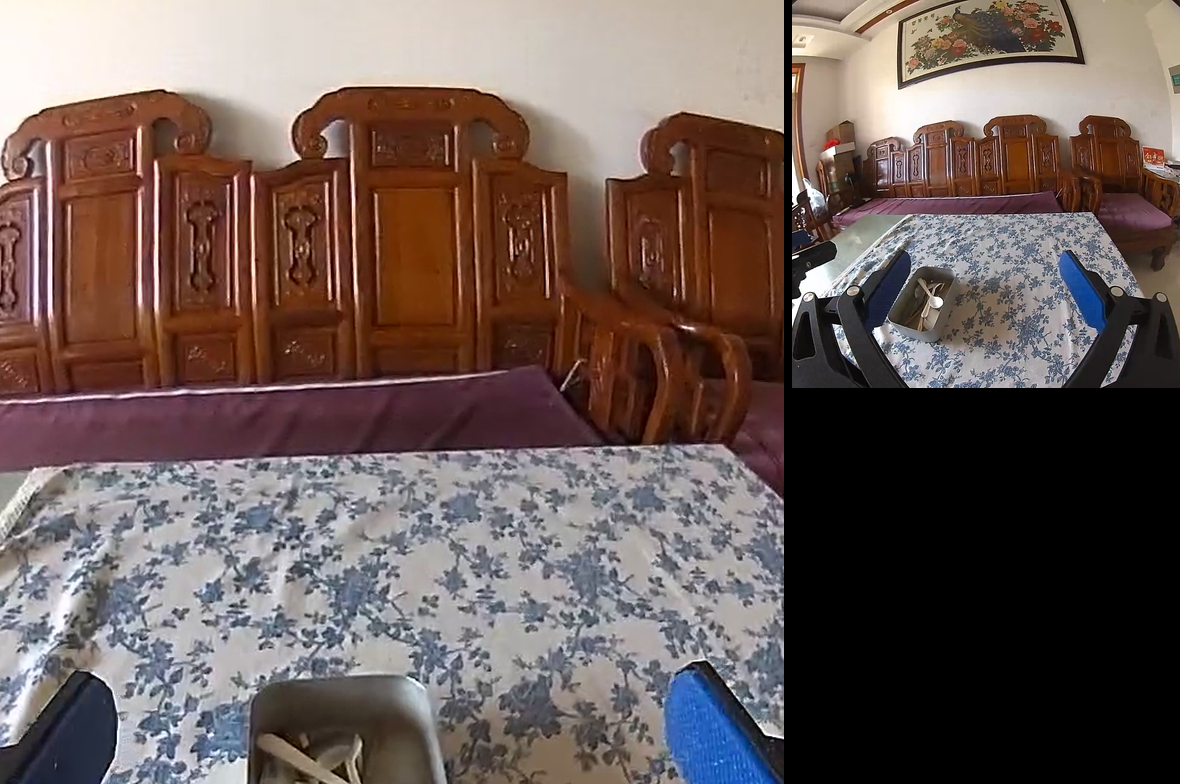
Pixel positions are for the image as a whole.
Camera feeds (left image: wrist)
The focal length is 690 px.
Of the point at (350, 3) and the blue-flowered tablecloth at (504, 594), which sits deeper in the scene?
the point at (350, 3)
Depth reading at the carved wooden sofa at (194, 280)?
~4.8 feet
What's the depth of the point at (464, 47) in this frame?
~4.7 feet
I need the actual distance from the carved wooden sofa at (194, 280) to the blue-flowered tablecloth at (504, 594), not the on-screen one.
~3.6 feet
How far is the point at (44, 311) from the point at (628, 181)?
~4.6 feet
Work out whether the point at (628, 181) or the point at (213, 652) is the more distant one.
the point at (628, 181)
